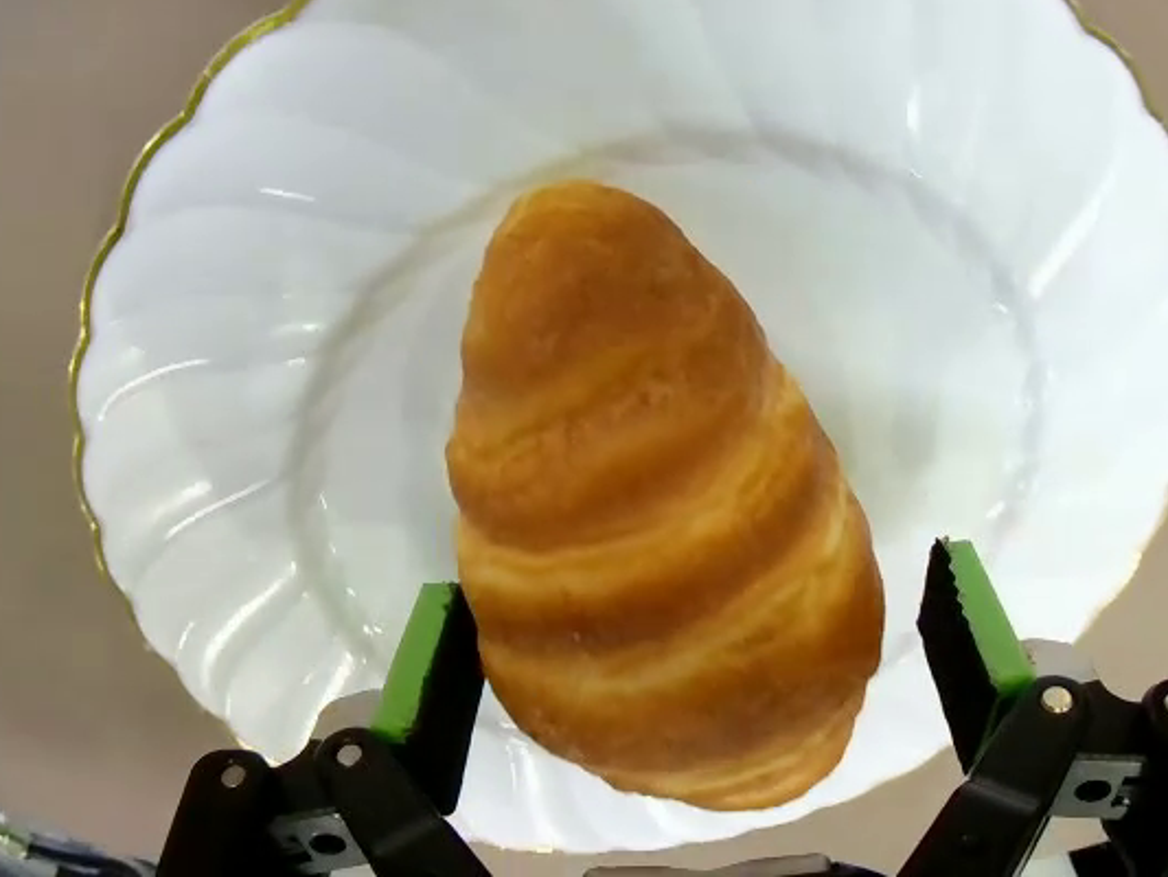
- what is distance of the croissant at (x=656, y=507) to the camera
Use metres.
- 0.103 metres
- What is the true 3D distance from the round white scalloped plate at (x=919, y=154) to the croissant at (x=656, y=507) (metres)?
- 0.065 metres
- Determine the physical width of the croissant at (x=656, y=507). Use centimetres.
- 6.0 centimetres
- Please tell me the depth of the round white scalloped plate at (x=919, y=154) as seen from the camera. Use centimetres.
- 11.2 centimetres
